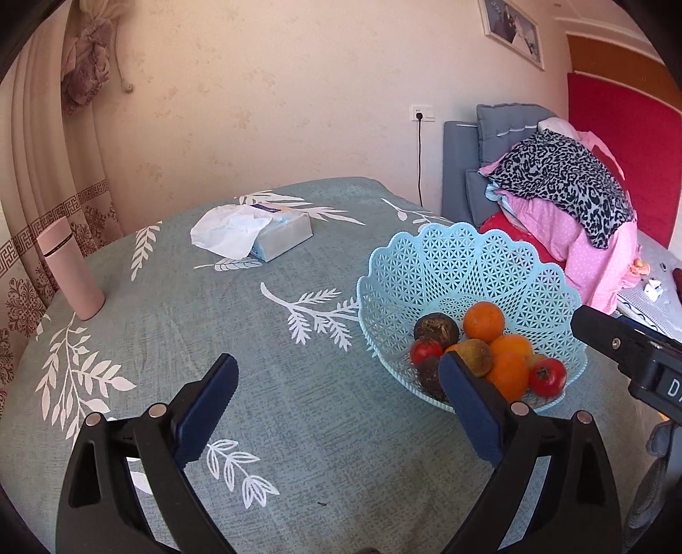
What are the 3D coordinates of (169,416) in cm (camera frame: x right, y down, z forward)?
(-5.3, 4.3, 6.2)

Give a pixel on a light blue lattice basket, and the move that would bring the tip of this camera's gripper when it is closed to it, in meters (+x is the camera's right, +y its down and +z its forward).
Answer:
[448, 264], offset (0.124, -0.054, 0.148)

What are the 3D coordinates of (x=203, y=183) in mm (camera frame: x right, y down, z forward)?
(-552, -403, 920)

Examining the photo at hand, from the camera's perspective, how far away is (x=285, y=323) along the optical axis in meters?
0.260

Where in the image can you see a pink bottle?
[70,268]

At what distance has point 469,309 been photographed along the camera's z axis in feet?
0.699

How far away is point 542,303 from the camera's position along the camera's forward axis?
0.210 metres

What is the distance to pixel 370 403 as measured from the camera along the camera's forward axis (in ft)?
0.612

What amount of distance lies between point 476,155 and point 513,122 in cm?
38.2

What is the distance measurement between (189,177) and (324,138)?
60.7 centimetres

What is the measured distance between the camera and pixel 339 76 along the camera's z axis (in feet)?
2.992

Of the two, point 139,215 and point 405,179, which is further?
point 405,179

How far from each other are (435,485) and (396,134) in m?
1.396

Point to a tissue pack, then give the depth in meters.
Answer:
(264, 232), 0.329 meters

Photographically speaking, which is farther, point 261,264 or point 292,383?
point 261,264

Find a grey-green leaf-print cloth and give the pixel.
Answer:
(212, 341)

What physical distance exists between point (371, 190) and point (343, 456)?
1.608ft

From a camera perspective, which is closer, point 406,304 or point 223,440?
point 223,440

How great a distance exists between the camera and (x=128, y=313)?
0.277 m

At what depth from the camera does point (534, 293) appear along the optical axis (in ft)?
0.728

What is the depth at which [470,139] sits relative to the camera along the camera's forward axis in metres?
1.234
